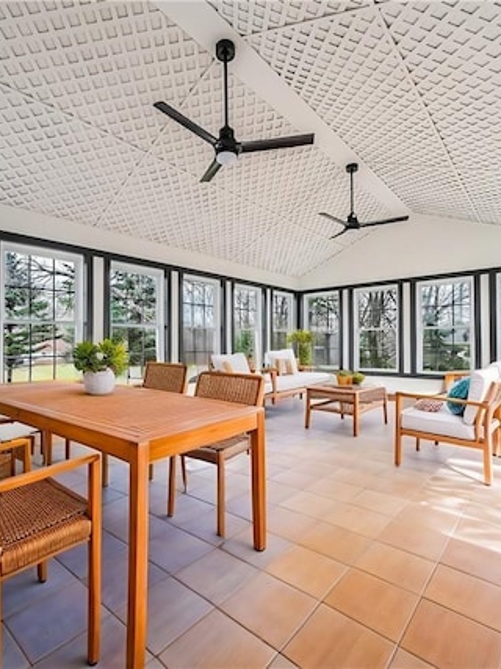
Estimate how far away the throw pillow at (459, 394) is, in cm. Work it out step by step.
Edges: (466, 376), (456, 416)
Physical size ≈ 36.3 cm
Size in the image = √((466 − 456)² + (416 − 376)²) = 41 px
Focal length ≈ 380 px
Depth = focal length × physical size ÷ size in the image = 380 × 36.3 ÷ 41 = 336.4 cm
